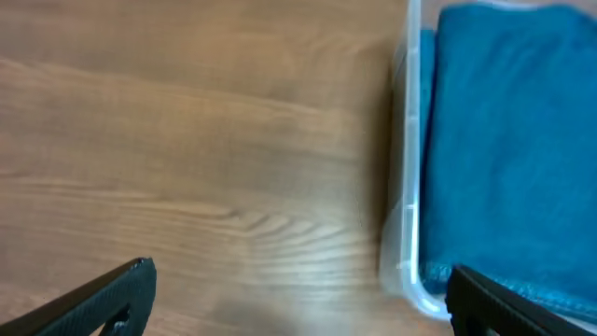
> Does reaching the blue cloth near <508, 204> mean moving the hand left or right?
right
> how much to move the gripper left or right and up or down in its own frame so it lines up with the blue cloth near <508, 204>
right 17.9 cm and down 6.8 cm
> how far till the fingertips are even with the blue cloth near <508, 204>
about 14.7 cm
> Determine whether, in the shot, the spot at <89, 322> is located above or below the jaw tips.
below
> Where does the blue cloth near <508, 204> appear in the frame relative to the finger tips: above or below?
above
